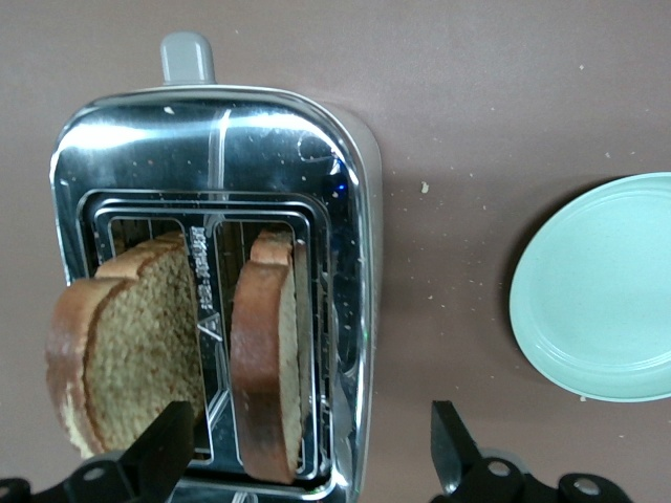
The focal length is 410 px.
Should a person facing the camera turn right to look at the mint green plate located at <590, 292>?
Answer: no
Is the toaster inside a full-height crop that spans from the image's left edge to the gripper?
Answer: yes
